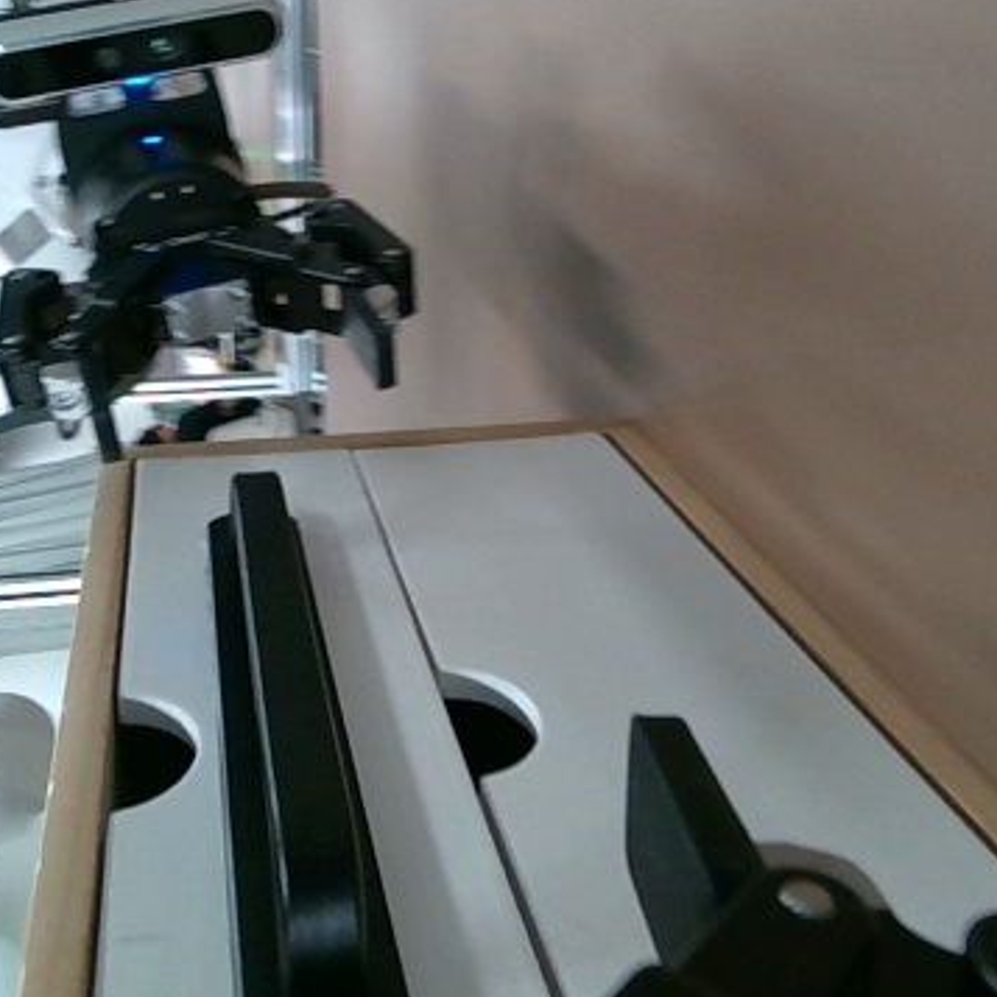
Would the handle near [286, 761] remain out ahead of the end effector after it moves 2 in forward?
No.
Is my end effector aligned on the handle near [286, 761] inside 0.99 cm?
No.
